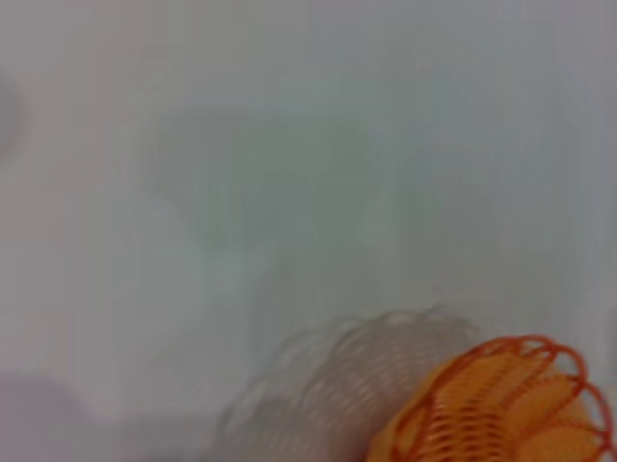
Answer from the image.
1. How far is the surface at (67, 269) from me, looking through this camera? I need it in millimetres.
163 millimetres
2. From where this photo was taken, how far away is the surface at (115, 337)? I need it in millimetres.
169 millimetres
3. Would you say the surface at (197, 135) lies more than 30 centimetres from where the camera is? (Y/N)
N
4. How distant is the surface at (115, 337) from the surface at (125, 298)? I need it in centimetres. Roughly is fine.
1 centimetre
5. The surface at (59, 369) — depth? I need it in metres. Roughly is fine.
0.16 metres
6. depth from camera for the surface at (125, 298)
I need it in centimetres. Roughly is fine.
17 centimetres
